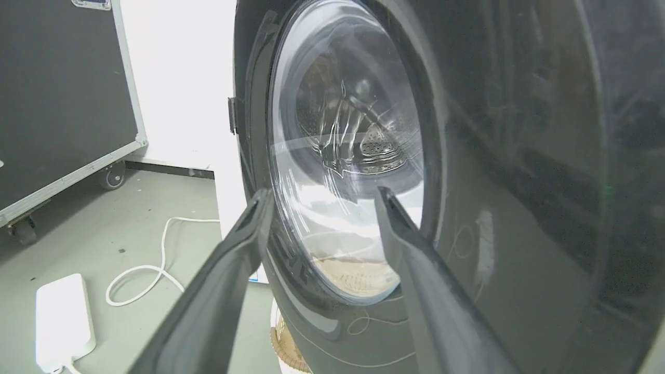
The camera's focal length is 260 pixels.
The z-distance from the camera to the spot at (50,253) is 0.733 m.
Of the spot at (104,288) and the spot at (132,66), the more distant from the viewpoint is the spot at (132,66).
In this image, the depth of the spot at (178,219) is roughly 0.920 m.
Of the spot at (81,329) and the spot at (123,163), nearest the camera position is the spot at (81,329).
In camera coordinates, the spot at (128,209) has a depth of 0.951 m.
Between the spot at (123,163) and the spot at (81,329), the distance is 0.771 m.
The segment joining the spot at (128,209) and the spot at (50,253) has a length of 0.261 m.
